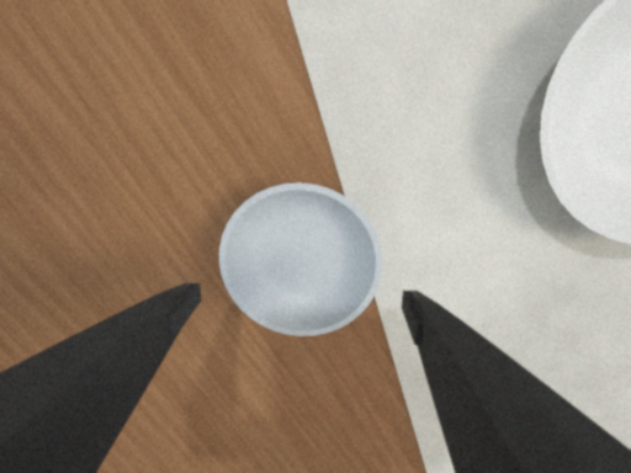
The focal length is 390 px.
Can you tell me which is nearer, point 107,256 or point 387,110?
point 387,110

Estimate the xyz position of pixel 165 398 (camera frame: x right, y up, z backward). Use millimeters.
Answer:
(-91, -98, -234)

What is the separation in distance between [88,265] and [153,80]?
10.5 centimetres

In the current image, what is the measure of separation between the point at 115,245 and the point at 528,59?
21.7 cm

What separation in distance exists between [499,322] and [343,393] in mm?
96

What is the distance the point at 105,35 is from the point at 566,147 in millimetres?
210

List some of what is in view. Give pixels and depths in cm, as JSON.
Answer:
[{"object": "bowl", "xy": [301, 259], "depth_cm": 19.5}]

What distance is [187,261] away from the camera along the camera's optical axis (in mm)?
206

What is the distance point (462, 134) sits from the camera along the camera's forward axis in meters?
0.176

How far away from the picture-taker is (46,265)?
21.2 centimetres

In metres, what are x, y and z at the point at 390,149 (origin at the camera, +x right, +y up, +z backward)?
(0.035, 0.040, -0.180)

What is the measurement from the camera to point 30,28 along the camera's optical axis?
0.576 ft

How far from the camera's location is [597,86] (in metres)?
0.162

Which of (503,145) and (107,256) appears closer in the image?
(503,145)

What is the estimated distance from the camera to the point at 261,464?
24.6 centimetres

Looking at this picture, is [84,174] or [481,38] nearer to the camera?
[481,38]

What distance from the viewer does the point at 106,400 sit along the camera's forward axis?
0.086m

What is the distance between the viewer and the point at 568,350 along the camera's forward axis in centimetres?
20.5
